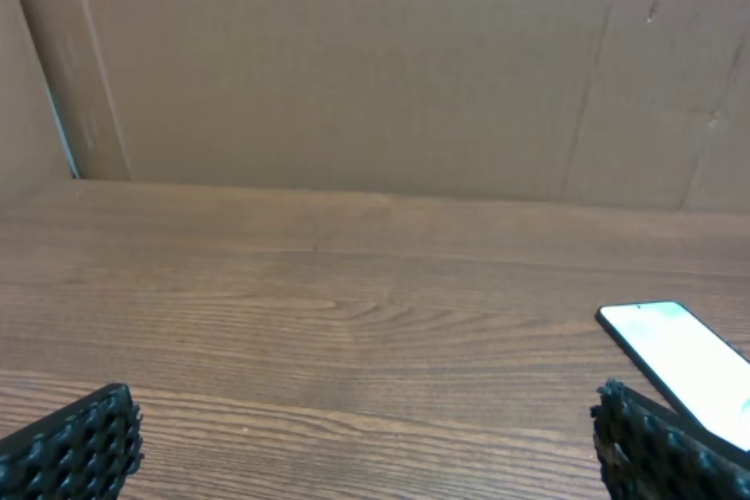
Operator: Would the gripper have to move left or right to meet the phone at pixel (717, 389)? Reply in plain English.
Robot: To line up with the phone at pixel (717, 389), the gripper must shift right.
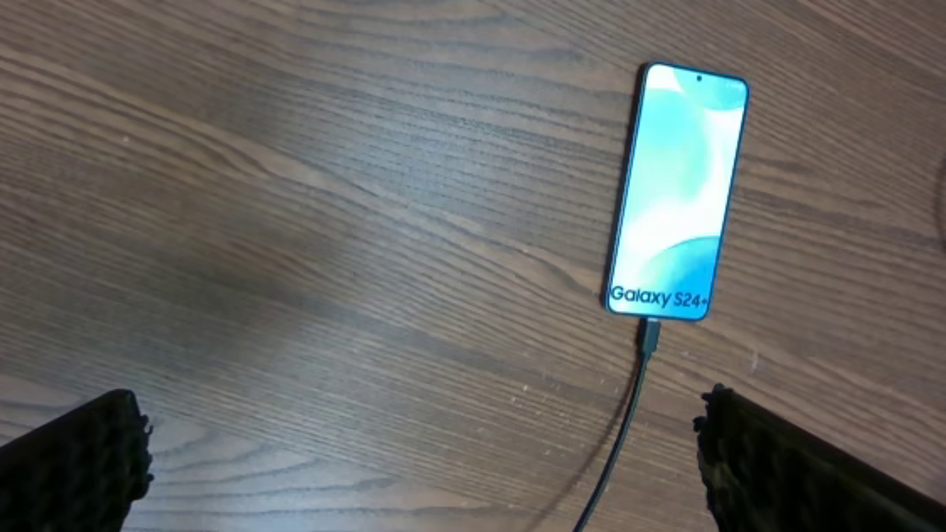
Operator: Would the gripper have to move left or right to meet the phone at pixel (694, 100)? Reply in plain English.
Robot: To line up with the phone at pixel (694, 100), the gripper must shift right.
